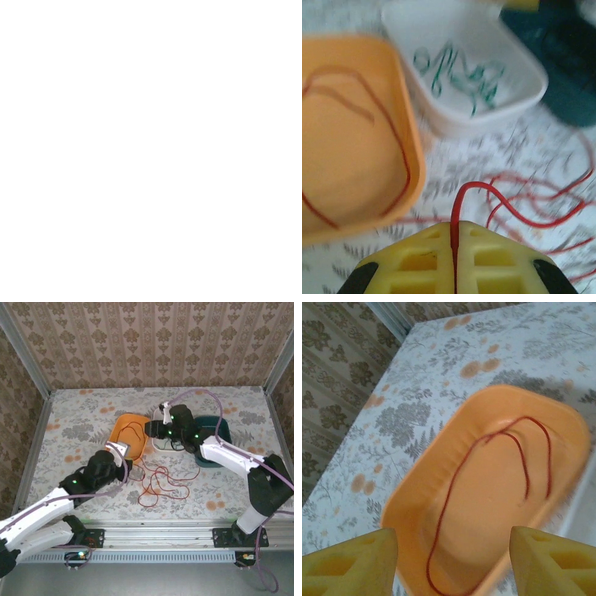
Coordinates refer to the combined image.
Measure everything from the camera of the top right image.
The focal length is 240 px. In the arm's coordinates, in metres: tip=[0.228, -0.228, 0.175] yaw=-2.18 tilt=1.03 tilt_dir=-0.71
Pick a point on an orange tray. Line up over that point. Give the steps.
Orange tray: pixel (413, 154)
Spot straight below the gripper: (428, 273)
Error right in the picture ≈ -0.023 m
Error up in the picture ≈ 0.102 m
Picture right, in the arm's axes = (cos(yaw), sin(yaw)) = (cos(-2.18), sin(-2.18)) = (-0.572, -0.820)
Picture up, in the arm's axes = (-sin(yaw), cos(yaw)) = (0.820, -0.572)
Move = error right × picture right + error up × picture up = -0.023 × (-0.572, -0.820) + 0.102 × (0.820, -0.572) = (0.097, -0.039) m
New position = tip + move = (0.228, -0.228) + (0.097, -0.039) = (0.325, -0.267) m
Length of the move = √(0.097² + (-0.039)²) = 0.105 m
Already lined up (within 0.02 m)? 0.105 ≥ 0.02, so no
